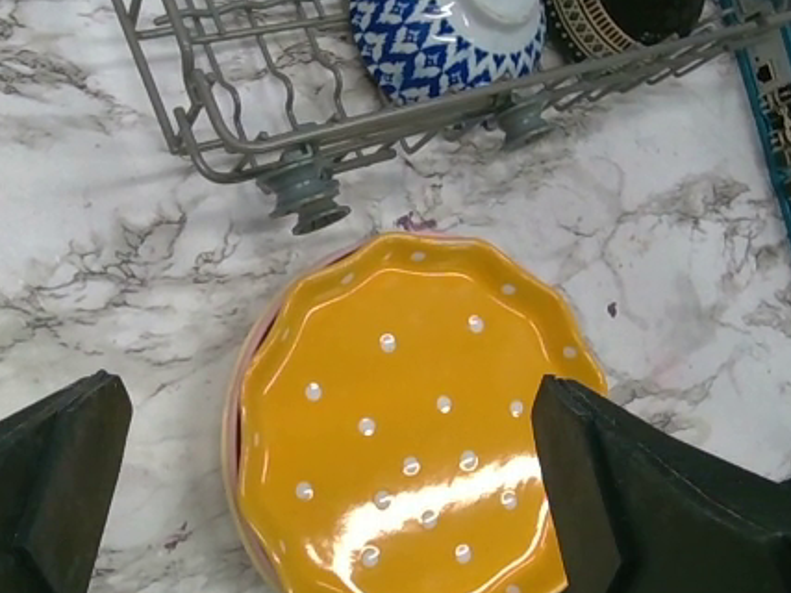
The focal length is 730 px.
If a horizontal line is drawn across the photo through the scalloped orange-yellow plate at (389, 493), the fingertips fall above it.
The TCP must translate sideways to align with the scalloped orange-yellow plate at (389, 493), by 0.02 metres right.
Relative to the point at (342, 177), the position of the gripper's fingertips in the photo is lower.
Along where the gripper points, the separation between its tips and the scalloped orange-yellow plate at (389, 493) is 0.07 metres.
